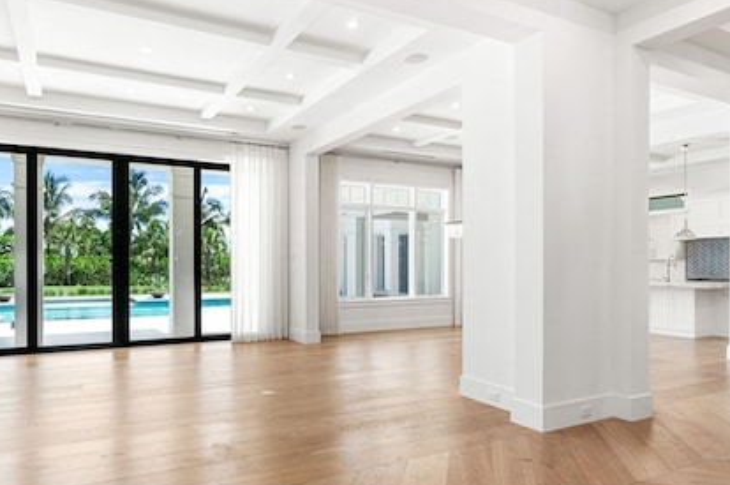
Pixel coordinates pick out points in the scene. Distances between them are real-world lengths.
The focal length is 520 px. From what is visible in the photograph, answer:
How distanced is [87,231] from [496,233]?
5251 millimetres

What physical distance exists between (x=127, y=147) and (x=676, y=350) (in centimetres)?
771

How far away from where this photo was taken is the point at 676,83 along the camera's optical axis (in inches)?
187

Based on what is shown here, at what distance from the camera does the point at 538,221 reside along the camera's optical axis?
370 centimetres

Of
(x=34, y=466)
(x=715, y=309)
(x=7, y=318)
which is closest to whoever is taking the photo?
(x=34, y=466)

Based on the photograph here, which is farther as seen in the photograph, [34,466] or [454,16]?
[454,16]

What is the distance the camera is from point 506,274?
162 inches

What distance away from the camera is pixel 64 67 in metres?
4.81

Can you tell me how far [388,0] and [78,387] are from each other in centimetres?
408

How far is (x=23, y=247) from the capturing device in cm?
607

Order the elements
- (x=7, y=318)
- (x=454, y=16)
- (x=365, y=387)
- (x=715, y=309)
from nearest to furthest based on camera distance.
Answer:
(x=454, y=16) < (x=365, y=387) < (x=7, y=318) < (x=715, y=309)

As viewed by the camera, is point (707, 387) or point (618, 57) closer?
point (618, 57)

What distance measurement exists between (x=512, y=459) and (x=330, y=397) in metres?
1.73

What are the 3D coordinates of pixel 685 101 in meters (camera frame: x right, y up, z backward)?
(3.69, 1.63, -6.62)

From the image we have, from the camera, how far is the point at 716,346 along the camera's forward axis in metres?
7.61

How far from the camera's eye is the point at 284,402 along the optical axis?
13.6 ft

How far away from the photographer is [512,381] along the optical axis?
407 cm

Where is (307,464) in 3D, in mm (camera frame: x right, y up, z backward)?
(-330, -1254, -2839)

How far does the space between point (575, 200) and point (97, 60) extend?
4.53 meters

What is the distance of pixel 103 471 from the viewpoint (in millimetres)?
2599

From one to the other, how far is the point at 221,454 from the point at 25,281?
15.3 ft

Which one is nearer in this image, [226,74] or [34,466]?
[34,466]

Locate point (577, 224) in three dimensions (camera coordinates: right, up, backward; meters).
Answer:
(1.47, 0.11, -3.83)
